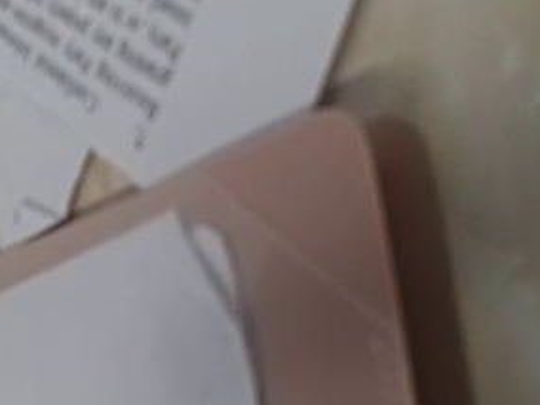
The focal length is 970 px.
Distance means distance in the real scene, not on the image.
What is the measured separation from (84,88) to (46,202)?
0.021 meters

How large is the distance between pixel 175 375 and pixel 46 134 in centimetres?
5.2

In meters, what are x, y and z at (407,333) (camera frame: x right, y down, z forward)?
(0.015, 0.014, 0.105)

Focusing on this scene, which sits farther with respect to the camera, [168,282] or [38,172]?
[38,172]

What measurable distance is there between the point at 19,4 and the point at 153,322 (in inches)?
2.58

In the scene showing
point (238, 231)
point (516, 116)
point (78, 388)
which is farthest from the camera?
point (78, 388)

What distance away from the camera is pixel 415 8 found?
0.104m

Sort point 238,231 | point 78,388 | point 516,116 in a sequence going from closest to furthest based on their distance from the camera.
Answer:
point 516,116, point 238,231, point 78,388

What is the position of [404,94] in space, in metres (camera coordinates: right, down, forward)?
(0.015, -0.012, 0.106)

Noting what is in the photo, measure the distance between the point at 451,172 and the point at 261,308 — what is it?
0.028 metres

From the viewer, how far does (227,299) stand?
0.118 metres

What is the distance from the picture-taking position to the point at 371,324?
4.08 inches

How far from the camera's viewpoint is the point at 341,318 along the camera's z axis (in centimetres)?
10.6

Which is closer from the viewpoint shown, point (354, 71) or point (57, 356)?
point (354, 71)

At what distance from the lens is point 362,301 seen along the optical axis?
0.104m

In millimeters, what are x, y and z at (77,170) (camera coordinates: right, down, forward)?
(-30, -5, 150)

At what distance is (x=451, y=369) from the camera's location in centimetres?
10.2

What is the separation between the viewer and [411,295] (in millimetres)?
105

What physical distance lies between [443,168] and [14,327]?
86 mm

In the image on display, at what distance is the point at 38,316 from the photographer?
5.96 inches

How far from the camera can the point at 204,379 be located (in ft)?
0.396
